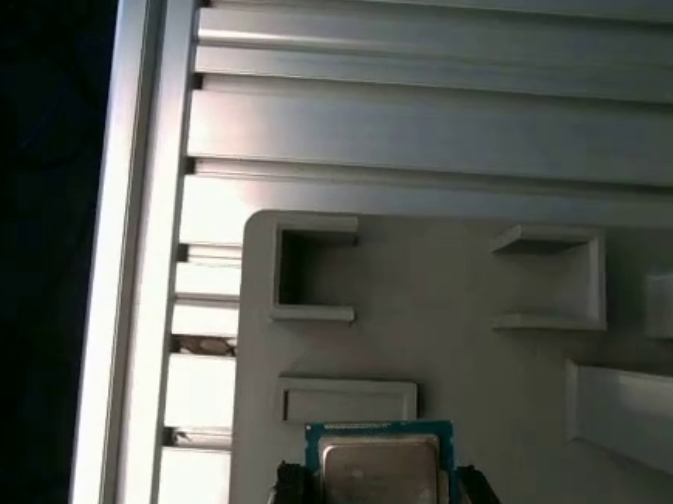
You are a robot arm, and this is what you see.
Of pixel (491, 286) and the cpu seen at (376, 495), which sits deeper in the scene? Reply in plain English. Answer: Between pixel (491, 286) and the cpu seen at (376, 495), the greater distance from the camera belongs to pixel (491, 286).
how far pixel (212, 28) from the cpu seen at (376, 495)
Reply in plain English. Answer: Straight-line distance, pixel (212, 28) to the cpu seen at (376, 495): 8.7 in.
How far away does pixel (469, 484) sit from the point where this was shot? Reply in plain English. Answer: Pixel (469, 484) lies at roughly 5.5 in from the camera.
